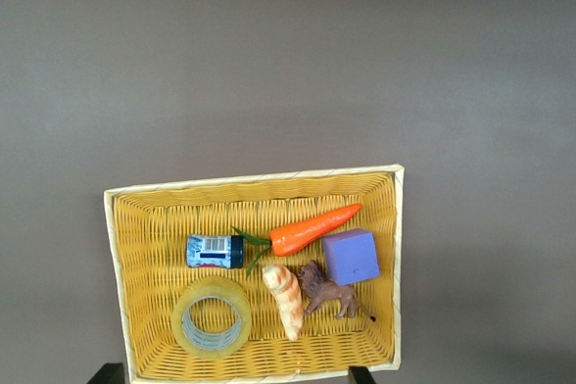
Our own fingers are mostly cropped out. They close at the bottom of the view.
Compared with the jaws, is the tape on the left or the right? Left.
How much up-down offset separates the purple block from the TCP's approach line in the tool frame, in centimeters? 0.2 cm up.
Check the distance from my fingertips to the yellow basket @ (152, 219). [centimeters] 41.6 cm.
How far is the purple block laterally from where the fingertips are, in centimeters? 12.8 cm right.
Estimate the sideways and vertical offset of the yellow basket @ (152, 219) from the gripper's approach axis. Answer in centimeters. 14.7 cm left, 3.9 cm up.
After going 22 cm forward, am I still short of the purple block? Yes.
